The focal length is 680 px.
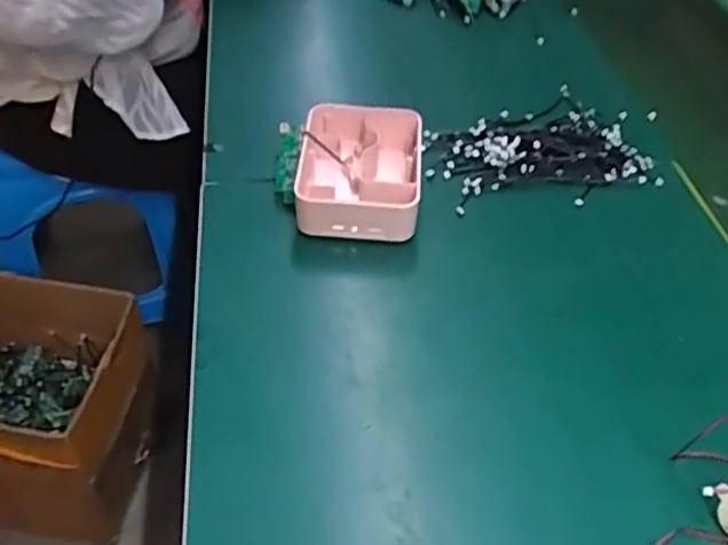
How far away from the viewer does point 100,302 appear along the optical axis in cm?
103.3

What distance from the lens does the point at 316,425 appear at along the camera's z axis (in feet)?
1.444

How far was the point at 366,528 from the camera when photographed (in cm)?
39.4

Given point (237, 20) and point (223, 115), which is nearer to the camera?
point (237, 20)

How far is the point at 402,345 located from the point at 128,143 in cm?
60.4

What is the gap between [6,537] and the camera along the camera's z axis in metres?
1.091

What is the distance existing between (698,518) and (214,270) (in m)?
0.362

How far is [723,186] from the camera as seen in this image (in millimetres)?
651

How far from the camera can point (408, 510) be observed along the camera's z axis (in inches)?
16.06

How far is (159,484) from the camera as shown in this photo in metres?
1.122

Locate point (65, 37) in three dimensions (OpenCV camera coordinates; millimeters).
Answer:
(-303, -239, 696)

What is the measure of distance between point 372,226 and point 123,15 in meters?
0.462

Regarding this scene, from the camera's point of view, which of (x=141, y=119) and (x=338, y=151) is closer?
(x=338, y=151)

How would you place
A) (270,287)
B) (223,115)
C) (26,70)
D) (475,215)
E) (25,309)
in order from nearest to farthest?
1. (270,287)
2. (475,215)
3. (26,70)
4. (223,115)
5. (25,309)

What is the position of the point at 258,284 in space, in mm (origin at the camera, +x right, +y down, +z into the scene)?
(-81, 9, 522)

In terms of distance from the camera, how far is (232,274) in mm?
519

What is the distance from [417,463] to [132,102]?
66.0 cm

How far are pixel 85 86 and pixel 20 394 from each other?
50.7 cm

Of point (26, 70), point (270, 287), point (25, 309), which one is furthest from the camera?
point (25, 309)

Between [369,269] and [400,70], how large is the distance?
0.510 m

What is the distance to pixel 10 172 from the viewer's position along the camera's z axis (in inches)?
40.19

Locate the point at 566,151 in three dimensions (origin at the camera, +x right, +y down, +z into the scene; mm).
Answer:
(184, -110, 623)

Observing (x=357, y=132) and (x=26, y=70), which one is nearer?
(x=357, y=132)
